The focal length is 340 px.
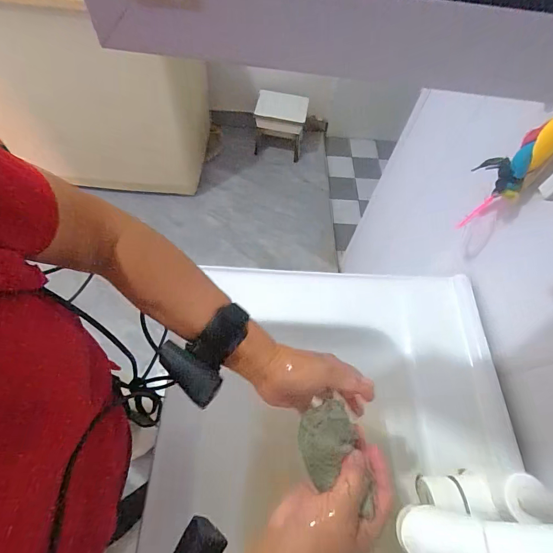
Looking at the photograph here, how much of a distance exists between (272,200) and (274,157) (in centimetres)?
26.3

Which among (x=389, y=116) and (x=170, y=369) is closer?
(x=170, y=369)

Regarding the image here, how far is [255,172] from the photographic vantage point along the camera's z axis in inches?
66.87

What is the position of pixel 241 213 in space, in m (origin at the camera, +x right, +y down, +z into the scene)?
(-0.167, -0.305, 1.591)

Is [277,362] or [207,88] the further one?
[207,88]

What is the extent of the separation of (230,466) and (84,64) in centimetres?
107.5

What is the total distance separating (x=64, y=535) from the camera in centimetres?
26.8

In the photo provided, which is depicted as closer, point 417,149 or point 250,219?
point 417,149

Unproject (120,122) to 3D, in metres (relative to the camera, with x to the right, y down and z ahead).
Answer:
(-0.535, -0.532, 1.120)

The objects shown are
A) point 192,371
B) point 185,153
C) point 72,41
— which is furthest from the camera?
point 185,153

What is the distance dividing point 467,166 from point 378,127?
96.3cm

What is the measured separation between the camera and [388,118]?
170.3 cm

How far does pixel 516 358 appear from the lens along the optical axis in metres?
0.487

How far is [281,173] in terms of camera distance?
1709 mm

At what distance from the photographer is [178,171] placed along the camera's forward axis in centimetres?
134.8

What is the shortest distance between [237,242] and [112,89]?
2.527ft

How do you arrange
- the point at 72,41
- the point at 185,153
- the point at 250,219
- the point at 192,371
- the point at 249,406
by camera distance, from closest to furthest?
the point at 192,371
the point at 249,406
the point at 72,41
the point at 185,153
the point at 250,219

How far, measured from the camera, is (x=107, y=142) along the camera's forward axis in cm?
117.5

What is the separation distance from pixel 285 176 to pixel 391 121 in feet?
2.083

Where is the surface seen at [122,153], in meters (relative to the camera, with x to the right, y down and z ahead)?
(-0.572, -0.462, 1.223)

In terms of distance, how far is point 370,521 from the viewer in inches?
12.32

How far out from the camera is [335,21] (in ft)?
0.703

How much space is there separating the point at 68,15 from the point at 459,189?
1.190 m
